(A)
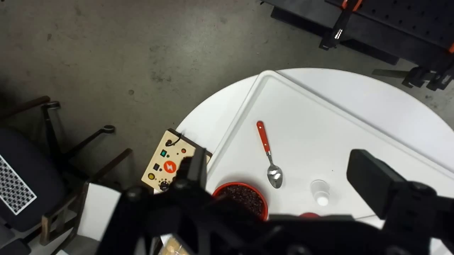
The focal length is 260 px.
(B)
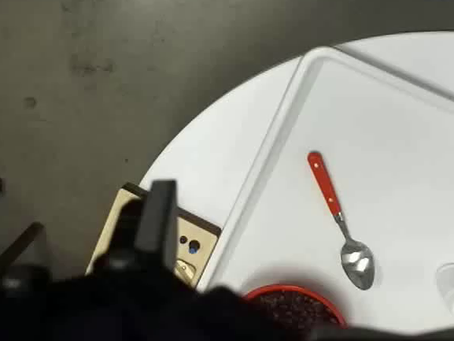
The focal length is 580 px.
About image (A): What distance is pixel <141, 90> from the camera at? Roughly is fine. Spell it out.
One hundred seventy-two centimetres
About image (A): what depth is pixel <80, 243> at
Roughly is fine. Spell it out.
One hundred sixty-five centimetres
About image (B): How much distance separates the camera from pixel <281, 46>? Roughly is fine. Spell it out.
One hundred fifty-five centimetres
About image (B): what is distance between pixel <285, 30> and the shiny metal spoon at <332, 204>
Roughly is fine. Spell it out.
Eighty-six centimetres
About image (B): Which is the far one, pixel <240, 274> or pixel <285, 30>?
Pixel <285, 30>
